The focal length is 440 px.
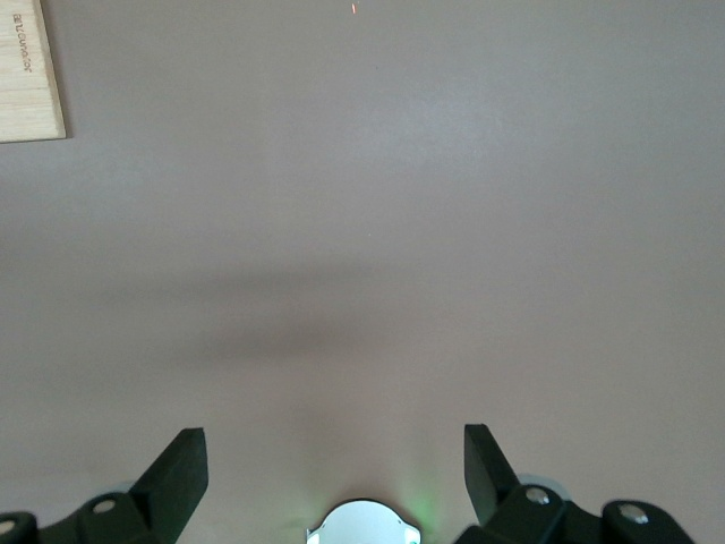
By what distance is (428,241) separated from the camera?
62.9cm

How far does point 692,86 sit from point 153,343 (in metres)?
0.846

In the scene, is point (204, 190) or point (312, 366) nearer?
point (204, 190)

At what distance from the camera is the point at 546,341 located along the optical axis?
654mm

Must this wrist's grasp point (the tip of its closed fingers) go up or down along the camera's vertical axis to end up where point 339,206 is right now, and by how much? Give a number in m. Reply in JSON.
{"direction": "up", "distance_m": 0.155}

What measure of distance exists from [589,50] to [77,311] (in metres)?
0.820

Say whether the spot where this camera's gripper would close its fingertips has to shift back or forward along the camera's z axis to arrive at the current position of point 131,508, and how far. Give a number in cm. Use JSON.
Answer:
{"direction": "back", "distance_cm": 6.0}

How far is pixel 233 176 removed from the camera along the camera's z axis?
0.618 meters

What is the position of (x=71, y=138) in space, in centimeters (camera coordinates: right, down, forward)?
(-41.4, -19.1, 61.3)

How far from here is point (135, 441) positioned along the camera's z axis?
70.5 centimetres

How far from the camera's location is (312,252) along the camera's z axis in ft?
2.088

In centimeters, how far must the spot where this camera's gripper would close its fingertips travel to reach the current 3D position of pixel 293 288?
49.5

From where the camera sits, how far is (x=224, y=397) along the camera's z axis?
685 mm

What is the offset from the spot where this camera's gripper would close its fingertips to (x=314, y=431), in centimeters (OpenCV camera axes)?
(-7.0, 19.0, 52.9)

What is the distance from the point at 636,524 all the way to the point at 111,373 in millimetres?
753

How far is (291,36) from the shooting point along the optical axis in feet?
1.903

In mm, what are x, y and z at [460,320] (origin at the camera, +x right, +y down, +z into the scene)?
(141, 69, 651)

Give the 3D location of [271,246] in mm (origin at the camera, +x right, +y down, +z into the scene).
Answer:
(-136, -40, 636)

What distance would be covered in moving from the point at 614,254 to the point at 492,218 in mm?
186

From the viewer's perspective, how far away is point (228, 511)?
727 millimetres

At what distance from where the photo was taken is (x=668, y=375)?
66.0cm

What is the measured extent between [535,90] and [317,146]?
0.303m

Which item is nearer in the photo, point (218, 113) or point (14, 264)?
point (218, 113)

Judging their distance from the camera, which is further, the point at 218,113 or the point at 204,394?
the point at 204,394

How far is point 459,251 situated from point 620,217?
231mm
